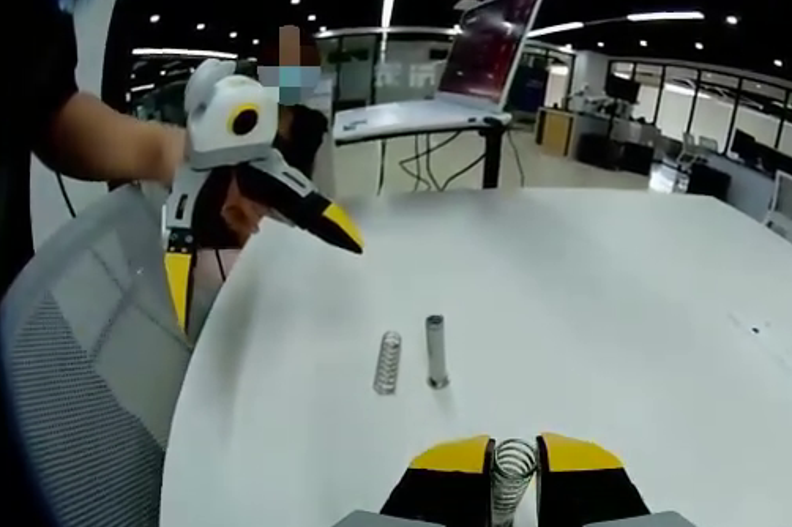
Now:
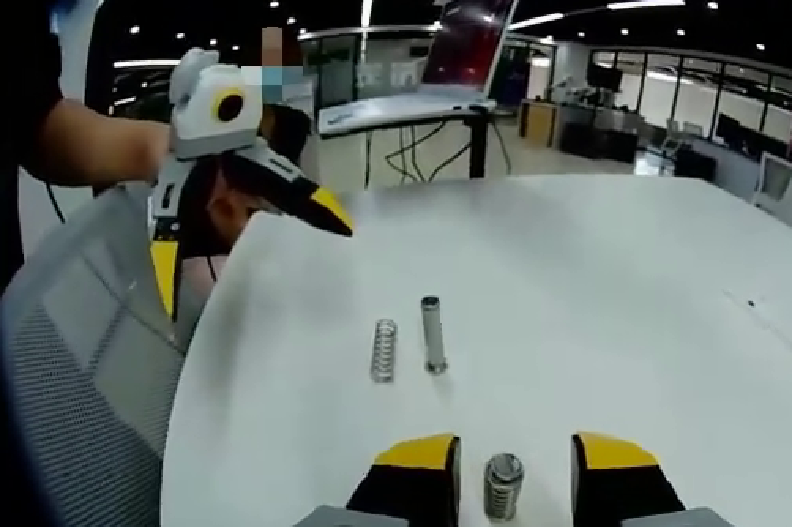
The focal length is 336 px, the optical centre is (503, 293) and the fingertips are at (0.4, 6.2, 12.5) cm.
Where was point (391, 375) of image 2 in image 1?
[394, 387]
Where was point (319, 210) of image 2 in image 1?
[330, 226]
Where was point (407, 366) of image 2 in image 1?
[410, 379]
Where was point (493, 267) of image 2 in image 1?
[500, 282]
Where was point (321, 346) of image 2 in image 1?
[326, 356]
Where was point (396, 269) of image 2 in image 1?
[404, 280]
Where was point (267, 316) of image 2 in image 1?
[275, 325]
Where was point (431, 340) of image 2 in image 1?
[434, 356]
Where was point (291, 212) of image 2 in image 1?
[302, 225]
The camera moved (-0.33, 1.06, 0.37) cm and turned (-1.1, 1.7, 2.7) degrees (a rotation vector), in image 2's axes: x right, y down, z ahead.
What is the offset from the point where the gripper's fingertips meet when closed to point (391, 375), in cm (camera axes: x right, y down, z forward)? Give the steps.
In image 1: (394, 387)
Lens distortion: too large to triangulate
Depth by eye ~ 22.0 cm
Right of the camera ~ -7.8 cm
Down from the camera ~ 5.8 cm
From the fingertips = (right, down, depth) - fingertips = (-7.8, 5.8, 22.0) - (0.4, 6.2, 12.5) = (-8.2, -0.4, 9.5) cm
Would the fingertips close on that exact spot? no
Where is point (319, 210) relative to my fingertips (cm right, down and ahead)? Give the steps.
In image 1: (330, 226)
Lens distortion: too large to triangulate
Depth by eye ~ 22.0 cm
Right of the camera ~ -13.9 cm
Down from the camera ~ -6.2 cm
From the fingertips = (right, down, depth) - fingertips = (-13.9, -6.2, 22.0) - (0.4, 6.2, 12.5) = (-14.3, -12.4, 9.5) cm
Would the fingertips close on that exact spot? no
